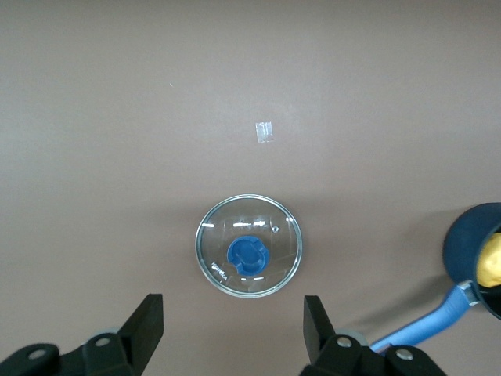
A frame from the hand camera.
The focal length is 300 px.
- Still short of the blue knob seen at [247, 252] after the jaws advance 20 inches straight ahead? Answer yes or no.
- No.
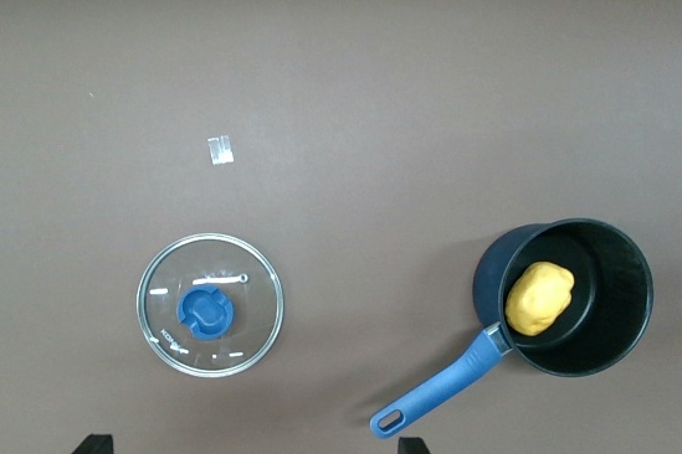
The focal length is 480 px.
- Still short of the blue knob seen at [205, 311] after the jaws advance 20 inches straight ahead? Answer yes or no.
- No.
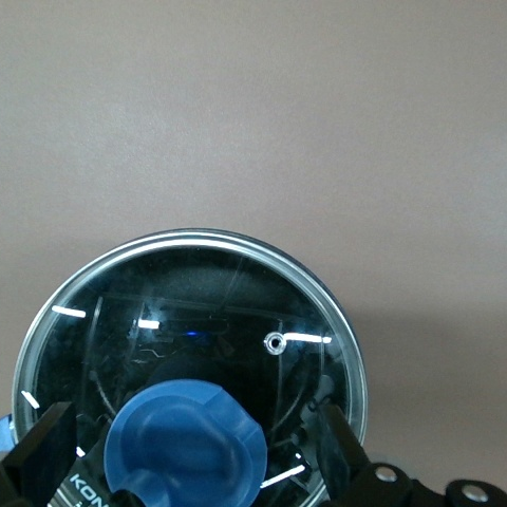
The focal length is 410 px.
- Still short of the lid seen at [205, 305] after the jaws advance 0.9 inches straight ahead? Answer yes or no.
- Yes.
